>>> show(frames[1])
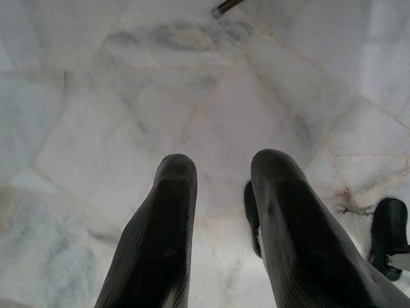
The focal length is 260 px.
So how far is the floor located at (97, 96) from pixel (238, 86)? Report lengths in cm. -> 37.6
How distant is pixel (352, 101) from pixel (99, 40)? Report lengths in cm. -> 67.3
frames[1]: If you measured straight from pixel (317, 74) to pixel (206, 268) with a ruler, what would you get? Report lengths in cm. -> 55.9
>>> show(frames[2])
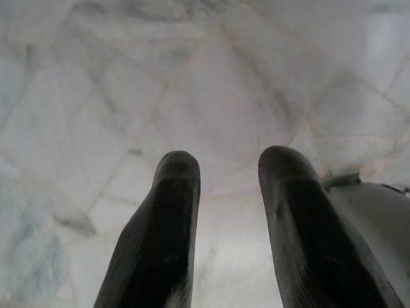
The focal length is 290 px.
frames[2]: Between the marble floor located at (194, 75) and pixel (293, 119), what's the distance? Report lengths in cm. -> 24.7
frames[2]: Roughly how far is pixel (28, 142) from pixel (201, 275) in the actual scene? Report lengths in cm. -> 56.1
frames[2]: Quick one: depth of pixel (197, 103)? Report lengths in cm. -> 65.9
